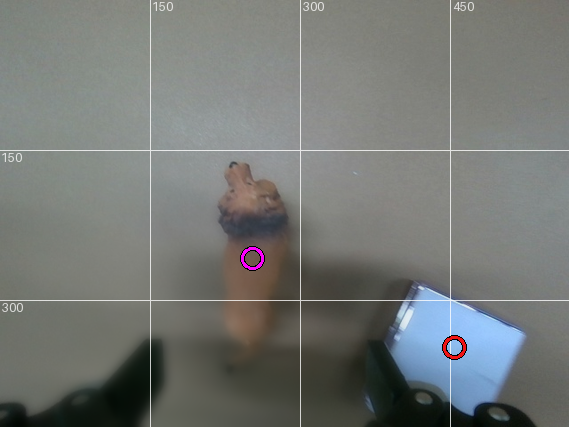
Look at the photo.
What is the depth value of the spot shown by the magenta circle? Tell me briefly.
16.9 cm.
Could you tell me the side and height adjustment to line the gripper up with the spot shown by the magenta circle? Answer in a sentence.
I'd say 0.7 cm to the left and 4.2 cm up.
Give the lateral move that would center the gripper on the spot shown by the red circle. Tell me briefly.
11.1 cm to the right or so.
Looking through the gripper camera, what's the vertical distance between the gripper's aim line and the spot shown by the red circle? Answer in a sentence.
Go 2.0 cm down.
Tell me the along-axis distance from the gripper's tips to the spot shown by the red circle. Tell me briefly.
4.1 cm forward.
